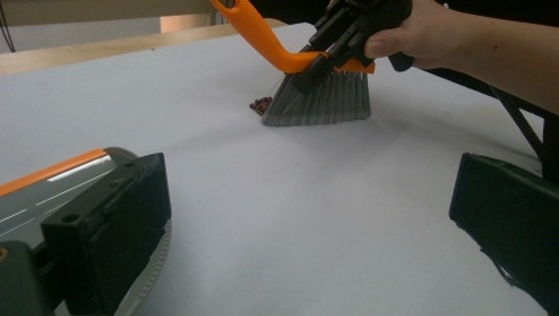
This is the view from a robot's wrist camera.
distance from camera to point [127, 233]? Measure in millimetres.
about 66 mm
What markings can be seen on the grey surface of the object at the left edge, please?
Thin white lines
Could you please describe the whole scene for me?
A person's hand reaches in from the right near a brush with an orange handle and grey bristles, which is touching a pale tabletop. A small dark reddish clump sits beside the bristles, and a grey and orange dustpan is partly visible on the left. Two dark gripper fingers frame the view in the foreground.
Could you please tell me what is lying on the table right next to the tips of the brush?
A small dark reddish clump is on the table next to the tips of the brush.
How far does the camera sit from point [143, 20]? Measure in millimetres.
about 1519 mm
